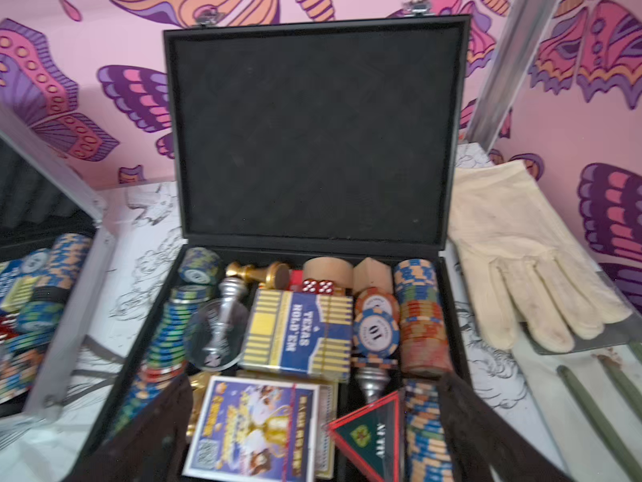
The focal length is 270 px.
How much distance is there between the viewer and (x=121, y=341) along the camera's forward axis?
28.8 centimetres

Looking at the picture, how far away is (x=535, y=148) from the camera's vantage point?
375mm

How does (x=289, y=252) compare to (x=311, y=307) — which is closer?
(x=311, y=307)

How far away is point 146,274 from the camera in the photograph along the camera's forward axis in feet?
1.109

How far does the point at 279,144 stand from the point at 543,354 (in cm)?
31.1

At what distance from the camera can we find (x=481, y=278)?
288 millimetres

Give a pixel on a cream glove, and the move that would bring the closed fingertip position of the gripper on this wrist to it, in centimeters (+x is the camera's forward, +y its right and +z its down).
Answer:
(518, 259), offset (19.6, 21.1, -3.1)

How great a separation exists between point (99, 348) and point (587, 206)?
0.561m

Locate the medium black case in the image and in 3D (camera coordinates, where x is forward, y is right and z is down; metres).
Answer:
[310,138], at (0.281, -0.011, -0.100)

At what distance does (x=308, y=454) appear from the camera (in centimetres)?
18.8

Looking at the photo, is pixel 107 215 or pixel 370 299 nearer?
pixel 370 299

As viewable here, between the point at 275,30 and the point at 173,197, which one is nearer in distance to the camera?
the point at 275,30

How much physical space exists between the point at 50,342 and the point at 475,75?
622 mm

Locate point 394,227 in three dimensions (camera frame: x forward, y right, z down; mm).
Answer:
(296, 79, -14)

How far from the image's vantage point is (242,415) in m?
0.202

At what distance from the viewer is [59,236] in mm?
328

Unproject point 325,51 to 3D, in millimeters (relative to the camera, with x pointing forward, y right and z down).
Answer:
(259, 4, -171)

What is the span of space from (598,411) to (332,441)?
0.682ft

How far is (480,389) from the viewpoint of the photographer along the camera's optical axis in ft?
0.798
